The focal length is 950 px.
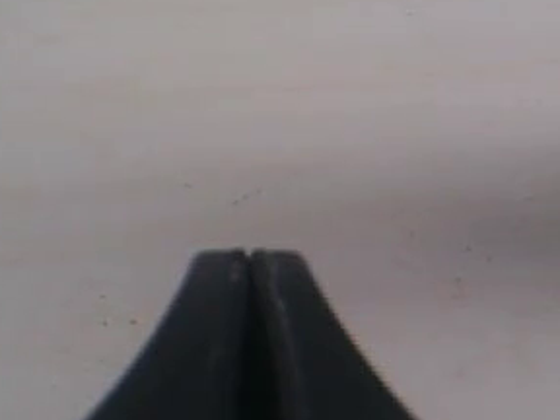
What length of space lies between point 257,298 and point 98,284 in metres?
0.261

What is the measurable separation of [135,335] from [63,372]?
0.087 ft

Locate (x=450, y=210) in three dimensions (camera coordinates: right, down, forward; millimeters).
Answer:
(65, 0, 374)

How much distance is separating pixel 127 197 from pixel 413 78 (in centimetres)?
14.2

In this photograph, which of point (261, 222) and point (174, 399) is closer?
point (174, 399)

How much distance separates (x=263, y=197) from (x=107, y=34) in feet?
0.474

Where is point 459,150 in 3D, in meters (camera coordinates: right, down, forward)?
(0.074, -0.025, 0.399)

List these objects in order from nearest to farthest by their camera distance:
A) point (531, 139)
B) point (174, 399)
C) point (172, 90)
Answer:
point (174, 399), point (531, 139), point (172, 90)

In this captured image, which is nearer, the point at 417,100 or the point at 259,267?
the point at 259,267

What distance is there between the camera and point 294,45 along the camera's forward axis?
1.502 feet

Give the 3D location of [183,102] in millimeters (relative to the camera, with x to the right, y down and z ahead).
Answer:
(-44, -49, 431)

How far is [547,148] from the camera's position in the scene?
398 mm

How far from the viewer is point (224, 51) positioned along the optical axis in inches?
18.02

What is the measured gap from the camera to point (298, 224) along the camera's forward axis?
0.373 m

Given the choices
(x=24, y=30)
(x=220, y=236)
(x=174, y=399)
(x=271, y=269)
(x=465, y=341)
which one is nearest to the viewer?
(x=174, y=399)

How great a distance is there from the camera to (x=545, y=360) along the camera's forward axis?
0.325m

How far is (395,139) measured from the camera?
40.6cm

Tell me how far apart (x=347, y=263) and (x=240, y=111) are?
9.9 centimetres

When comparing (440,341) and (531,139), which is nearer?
(440,341)

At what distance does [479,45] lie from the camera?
0.450 meters

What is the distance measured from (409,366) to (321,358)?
0.785 ft

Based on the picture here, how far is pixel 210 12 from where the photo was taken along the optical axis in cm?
48.2

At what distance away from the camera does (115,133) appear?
0.416m
